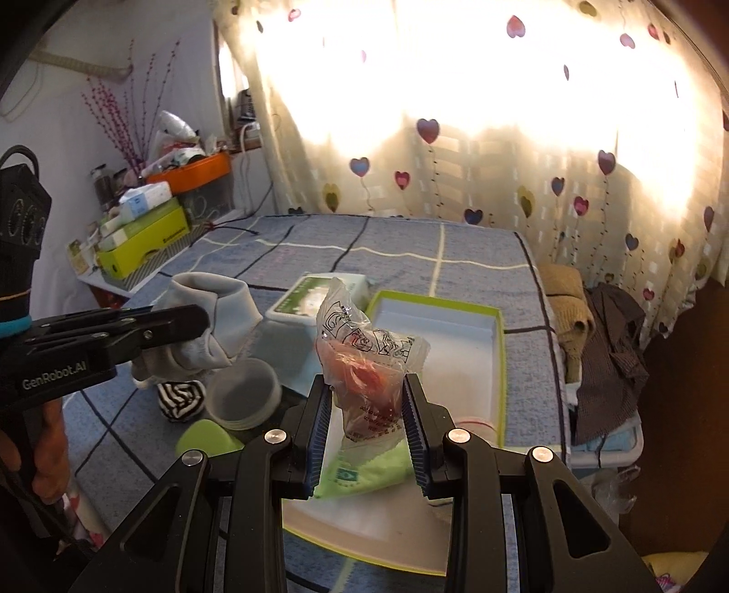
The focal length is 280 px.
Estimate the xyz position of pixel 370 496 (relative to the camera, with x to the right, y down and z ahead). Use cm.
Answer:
(0.5, 14.8, 18.9)

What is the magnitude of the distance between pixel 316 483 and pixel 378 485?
0.144 metres

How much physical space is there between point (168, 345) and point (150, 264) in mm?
618

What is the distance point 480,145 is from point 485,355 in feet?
1.542

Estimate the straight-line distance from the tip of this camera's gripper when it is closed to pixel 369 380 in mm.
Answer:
23

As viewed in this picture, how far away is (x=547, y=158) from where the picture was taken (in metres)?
0.441

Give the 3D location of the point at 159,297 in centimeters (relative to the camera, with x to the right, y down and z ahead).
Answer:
(-40.7, -2.6, 45.0)

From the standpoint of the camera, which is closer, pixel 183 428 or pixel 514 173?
pixel 183 428

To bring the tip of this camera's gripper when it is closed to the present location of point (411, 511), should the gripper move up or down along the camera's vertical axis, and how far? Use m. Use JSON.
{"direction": "down", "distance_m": 0.120}

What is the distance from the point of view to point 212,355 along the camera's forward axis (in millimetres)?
138

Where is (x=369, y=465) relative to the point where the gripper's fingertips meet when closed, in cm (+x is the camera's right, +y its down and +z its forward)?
(0.3, 8.8, 7.2)

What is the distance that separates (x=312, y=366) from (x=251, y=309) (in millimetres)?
109

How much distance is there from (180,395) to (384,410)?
260 millimetres

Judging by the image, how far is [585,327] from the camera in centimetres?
38.2

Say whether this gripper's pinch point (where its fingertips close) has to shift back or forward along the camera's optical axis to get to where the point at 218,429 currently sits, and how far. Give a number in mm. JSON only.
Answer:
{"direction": "forward", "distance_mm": 54}

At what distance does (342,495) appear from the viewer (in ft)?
0.599

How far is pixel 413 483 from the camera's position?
0.194 m

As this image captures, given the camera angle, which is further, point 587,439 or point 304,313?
point 587,439

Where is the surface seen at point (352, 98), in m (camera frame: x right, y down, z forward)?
(-0.027, -0.499, 0.523)

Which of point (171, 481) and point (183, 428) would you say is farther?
point (183, 428)

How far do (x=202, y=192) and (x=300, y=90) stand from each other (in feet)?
1.441

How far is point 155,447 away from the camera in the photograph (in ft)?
0.716

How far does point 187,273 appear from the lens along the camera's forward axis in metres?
0.139

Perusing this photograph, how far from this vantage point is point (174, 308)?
128mm

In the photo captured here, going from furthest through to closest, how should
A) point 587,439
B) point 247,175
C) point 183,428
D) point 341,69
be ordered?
point 247,175 > point 341,69 > point 587,439 > point 183,428

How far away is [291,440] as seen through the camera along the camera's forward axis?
0.077m

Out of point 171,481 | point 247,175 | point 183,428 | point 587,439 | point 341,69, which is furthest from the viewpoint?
point 247,175
